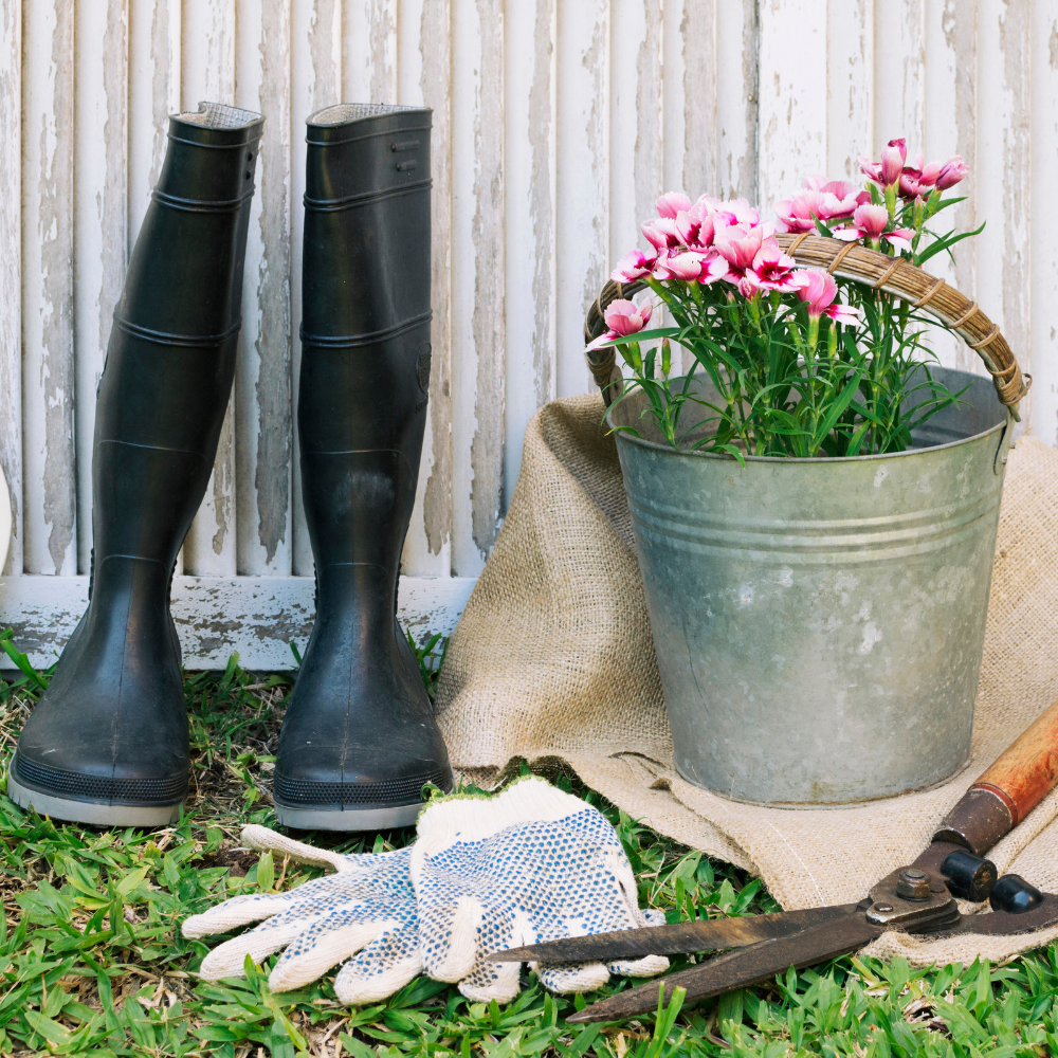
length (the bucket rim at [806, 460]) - 216 mm
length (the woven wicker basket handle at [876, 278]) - 211 mm
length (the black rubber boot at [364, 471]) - 429 mm
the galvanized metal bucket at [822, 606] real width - 220 mm
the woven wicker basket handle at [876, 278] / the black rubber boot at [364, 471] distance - 330 mm
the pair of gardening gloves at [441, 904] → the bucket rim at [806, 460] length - 303 mm
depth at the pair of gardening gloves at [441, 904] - 812 mm
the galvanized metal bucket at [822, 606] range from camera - 936 mm
